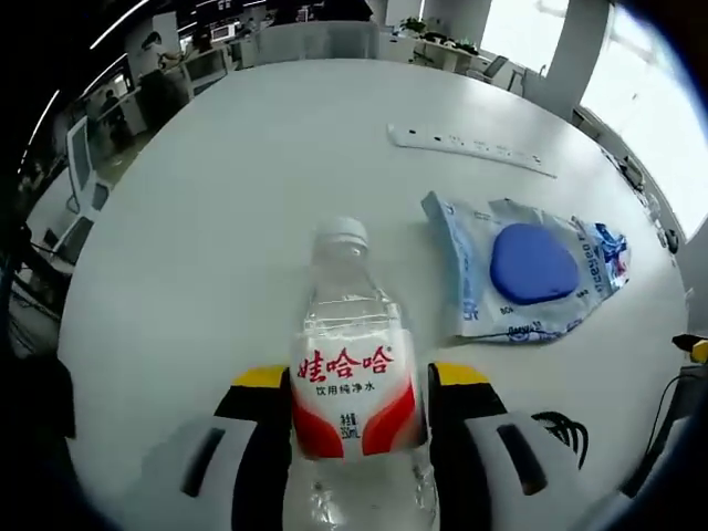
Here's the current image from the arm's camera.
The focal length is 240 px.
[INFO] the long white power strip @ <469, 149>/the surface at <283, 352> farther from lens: the long white power strip @ <469, 149>
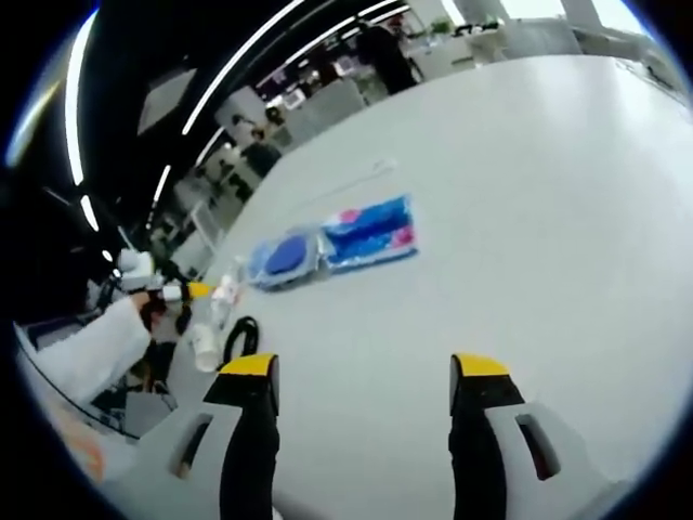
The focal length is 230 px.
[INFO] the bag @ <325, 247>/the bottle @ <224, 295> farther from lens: the bottle
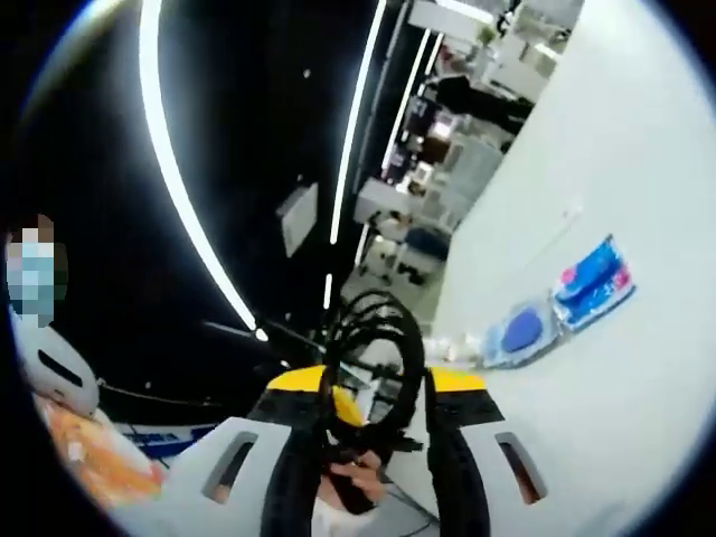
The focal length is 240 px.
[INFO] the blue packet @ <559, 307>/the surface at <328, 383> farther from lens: the blue packet @ <559, 307>
